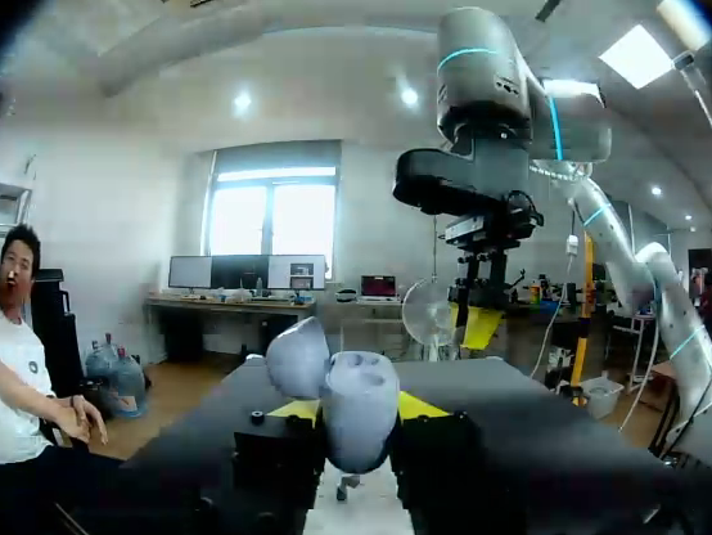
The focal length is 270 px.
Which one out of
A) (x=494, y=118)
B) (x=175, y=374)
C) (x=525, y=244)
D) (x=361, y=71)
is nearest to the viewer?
(x=494, y=118)

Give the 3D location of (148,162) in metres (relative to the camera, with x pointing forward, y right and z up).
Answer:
(1.997, -2.090, 1.117)

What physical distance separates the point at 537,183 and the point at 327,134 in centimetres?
249.5

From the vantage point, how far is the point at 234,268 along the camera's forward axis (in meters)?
2.490

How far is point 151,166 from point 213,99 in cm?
95.8

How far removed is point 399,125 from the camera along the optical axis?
2549mm

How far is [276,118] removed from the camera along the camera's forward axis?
92.83 inches

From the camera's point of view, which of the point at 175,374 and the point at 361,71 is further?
the point at 175,374

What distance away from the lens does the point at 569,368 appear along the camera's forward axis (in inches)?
49.76

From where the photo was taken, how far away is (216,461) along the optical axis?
0.225m

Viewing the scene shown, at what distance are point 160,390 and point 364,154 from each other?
3.094m

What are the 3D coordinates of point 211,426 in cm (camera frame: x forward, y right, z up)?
(30.1, -21.1, -22.5)

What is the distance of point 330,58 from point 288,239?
1.939m

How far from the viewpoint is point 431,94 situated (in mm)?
2011

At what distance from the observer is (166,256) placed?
8.027 ft

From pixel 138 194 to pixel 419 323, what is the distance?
269.4 cm

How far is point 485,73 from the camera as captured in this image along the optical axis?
17.3 centimetres

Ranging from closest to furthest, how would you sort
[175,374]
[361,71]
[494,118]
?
[494,118]
[361,71]
[175,374]

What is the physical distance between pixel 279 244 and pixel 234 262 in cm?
59.8

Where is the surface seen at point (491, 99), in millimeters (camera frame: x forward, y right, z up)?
(172, 111, 142)

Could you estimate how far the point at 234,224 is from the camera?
293.8 cm

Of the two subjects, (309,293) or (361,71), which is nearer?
(361,71)
